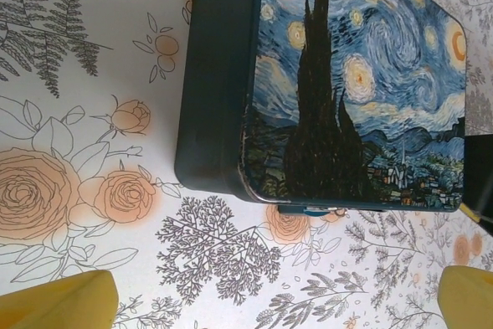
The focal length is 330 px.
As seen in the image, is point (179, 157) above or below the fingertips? Point (179, 157) appears above the fingertips in the image.
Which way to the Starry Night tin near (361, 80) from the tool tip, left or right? From what I can see, right.
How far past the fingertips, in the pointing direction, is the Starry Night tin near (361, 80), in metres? About 0.087 metres.
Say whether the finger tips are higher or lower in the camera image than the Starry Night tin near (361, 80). In the camera image, the finger tips appear lower than the Starry Night tin near (361, 80).
